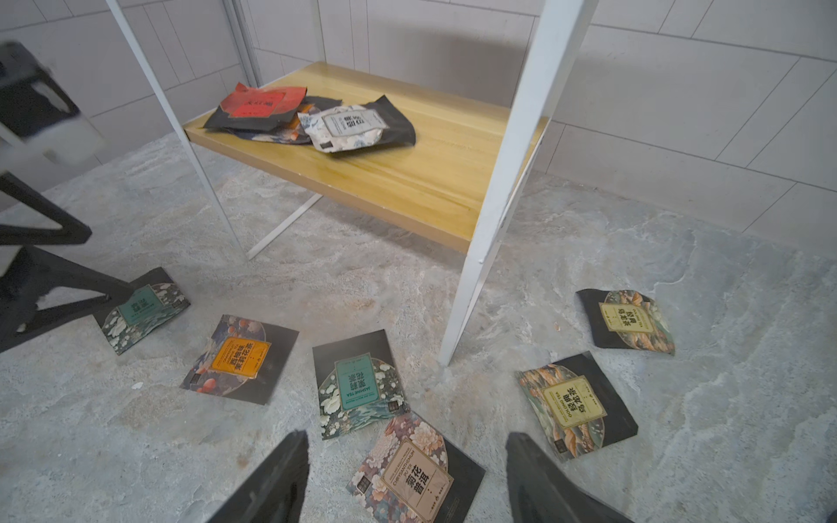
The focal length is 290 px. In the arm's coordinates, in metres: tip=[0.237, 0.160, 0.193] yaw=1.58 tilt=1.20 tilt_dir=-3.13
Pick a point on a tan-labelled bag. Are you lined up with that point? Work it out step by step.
Tan-labelled bag: at (417, 471)
Going straight down, the gripper lands at: (405, 514)
Error right in the image ~ 0.010 m
Error up in the image ~ 0.027 m
Image right, in the arm's axes = (cos(yaw), sin(yaw)) = (cos(1.58), sin(1.58)) = (-0.009, 1.000)
Image up, in the arm's axes = (-sin(yaw), cos(yaw)) = (-1.000, -0.009)
Move = error right * image right + error up * image up = 0.010 * (-0.009, 1.000) + 0.027 * (-1.000, -0.009) = (-0.027, 0.010) m
Target = tip + move = (0.237, 0.160) + (-0.027, 0.010) = (0.210, 0.170) m
Length of the move = sqrt((-0.027)**2 + 0.010**2) = 0.029 m
Lined up (within 0.02 m)? 0.029 >= 0.02, so no
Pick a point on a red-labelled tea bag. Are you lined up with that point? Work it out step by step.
Red-labelled tea bag: at (262, 105)
Going straight down, the gripper lands at: (405, 514)
Error right in the image ~ -0.139 m
Error up in the image ~ 0.274 m
Image right, in the arm's axes = (cos(yaw), sin(yaw)) = (cos(1.58), sin(1.58)) = (-0.009, 1.000)
Image up, in the arm's axes = (-sin(yaw), cos(yaw)) = (-1.000, -0.009)
Move = error right * image right + error up * image up = -0.139 * (-0.009, 1.000) + 0.274 * (-1.000, -0.009) = (-0.273, -0.141) m
Target = tip + move = (0.237, 0.160) + (-0.273, -0.141) = (-0.036, 0.019) m
Length of the move = sqrt((-0.273)**2 + (-0.141)**2) = 0.307 m
Lined up (within 0.02 m)? 0.307 >= 0.02, so no
